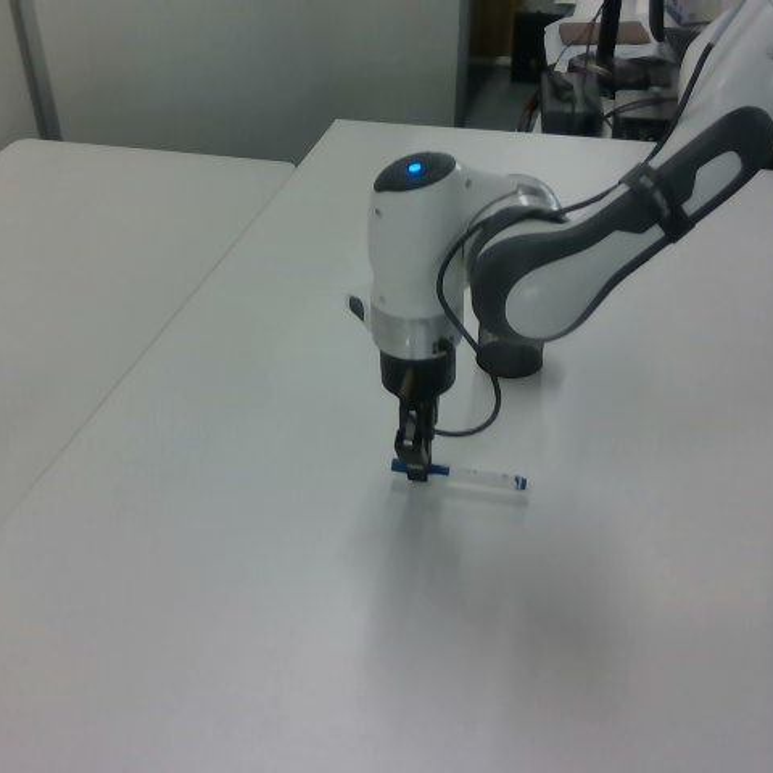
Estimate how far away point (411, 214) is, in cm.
82.8
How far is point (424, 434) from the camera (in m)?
1.010
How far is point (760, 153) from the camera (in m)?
0.747
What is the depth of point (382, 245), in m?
0.857
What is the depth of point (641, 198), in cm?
75.2
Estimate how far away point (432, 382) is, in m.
0.942
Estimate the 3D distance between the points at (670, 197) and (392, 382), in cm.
31.2
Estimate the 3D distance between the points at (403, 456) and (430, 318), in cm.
16.2
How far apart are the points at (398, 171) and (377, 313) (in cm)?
13.5
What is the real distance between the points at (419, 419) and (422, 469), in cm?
8.9
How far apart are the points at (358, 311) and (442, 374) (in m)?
0.105
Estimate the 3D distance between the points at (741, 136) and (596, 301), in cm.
16.0
